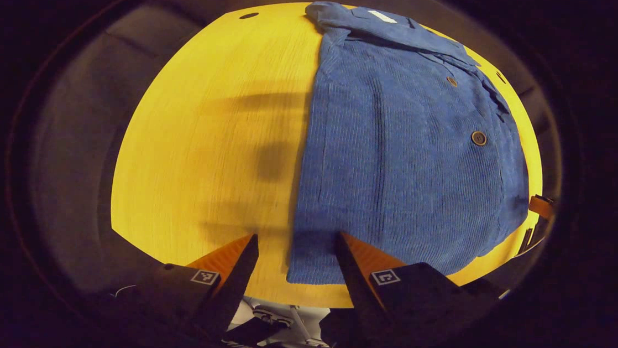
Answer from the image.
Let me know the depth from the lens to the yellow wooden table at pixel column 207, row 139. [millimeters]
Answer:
I'd say 191 mm.
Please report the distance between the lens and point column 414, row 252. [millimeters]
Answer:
Close to 143 mm.
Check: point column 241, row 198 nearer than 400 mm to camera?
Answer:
yes
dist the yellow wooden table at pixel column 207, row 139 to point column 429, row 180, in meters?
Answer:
The distance is about 0.264 m.
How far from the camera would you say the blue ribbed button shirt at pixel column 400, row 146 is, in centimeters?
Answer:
I'd estimate 16.6 cm.
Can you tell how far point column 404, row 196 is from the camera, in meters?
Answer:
Somewhere near 0.156 m.
